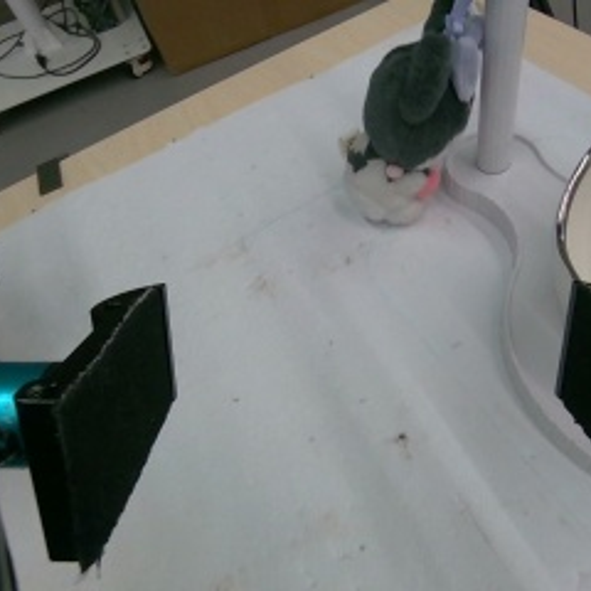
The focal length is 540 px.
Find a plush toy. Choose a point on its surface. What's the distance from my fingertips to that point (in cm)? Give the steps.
Where the fingertips would meet: pixel (352, 326), depth ≈ 11.2 cm
Plush toy: pixel (424, 77), depth ≈ 23.2 cm
Ahead = object depth − fingertip depth = 23.2 − 11.2 = 12.0 cm
Right of the fingertips ≈ 4.1 cm
Down from the fingertips ≈ -10.1 cm
Distance = √(ahead² + right² + down²) = √(12.0² + 4.1² + (-10.1)²) = 16.2 cm
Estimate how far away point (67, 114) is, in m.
1.74
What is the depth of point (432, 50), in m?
0.23
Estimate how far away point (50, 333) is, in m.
0.34
